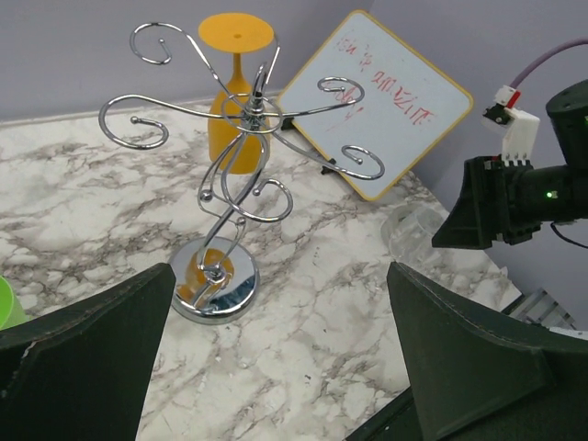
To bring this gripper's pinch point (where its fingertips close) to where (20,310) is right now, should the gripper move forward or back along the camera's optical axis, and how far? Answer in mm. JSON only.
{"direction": "forward", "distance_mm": 196}

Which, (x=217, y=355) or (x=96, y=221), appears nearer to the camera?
(x=217, y=355)

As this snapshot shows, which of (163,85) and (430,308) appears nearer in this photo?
(430,308)

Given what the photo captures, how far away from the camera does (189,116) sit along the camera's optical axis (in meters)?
0.776

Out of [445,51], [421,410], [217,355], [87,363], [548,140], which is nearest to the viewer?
[87,363]

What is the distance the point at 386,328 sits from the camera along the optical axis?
611mm

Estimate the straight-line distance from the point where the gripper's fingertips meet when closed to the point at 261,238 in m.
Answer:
0.497

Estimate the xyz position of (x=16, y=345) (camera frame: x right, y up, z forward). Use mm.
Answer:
(-53, -23, 67)

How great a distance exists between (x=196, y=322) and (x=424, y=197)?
0.596 metres

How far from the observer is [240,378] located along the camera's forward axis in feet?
1.619

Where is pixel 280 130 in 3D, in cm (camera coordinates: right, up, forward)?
(-3.8, 22.1, 83.9)

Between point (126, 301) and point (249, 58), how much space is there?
2.687 feet

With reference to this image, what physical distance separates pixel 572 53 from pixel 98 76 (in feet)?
2.780

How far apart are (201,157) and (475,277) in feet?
2.010

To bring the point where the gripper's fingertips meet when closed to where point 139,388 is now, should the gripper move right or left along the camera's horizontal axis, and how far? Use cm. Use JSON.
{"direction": "left", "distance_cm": 4.5}

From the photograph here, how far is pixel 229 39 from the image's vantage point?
0.356 metres

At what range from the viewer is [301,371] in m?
0.525

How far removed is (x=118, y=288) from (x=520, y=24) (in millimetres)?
829

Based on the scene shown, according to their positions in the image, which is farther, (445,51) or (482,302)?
(445,51)

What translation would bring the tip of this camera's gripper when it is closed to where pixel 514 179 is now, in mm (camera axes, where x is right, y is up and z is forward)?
(237, 67, 230)

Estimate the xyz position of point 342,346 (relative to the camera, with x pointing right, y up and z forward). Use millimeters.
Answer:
(71, -192, 567)

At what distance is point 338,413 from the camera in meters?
0.505

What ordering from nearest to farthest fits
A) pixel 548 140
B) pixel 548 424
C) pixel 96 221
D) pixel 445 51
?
pixel 548 424 < pixel 96 221 < pixel 548 140 < pixel 445 51

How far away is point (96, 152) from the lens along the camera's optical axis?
2.118 feet

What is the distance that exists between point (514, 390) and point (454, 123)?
0.708 meters

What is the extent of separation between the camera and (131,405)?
0.111 meters

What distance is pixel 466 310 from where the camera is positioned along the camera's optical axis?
93mm
